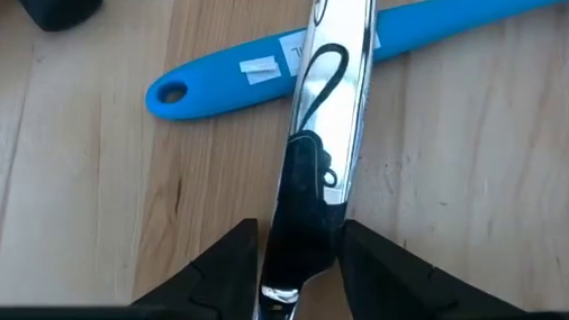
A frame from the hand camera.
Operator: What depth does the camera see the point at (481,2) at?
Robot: ~0.100 meters.
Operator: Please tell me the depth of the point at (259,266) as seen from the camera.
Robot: ~0.104 meters.
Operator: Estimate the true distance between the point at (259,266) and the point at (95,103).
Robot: ~0.069 meters.
